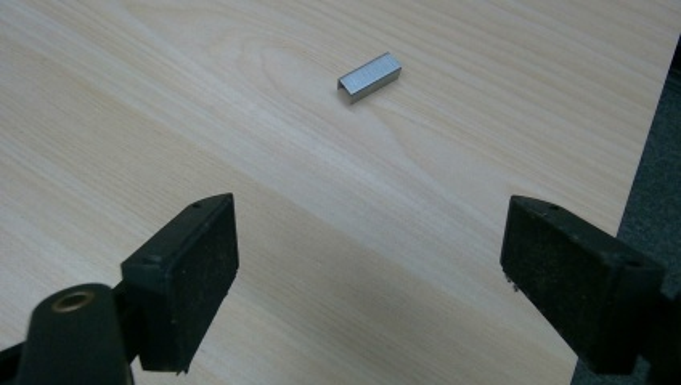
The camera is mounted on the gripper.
the staple strip how wide
(Unit: mm)
14 mm.

Work out how far the staple strip is from the camera's viewpoint.
A: 95 mm
B: 185 mm
C: 49 mm
B

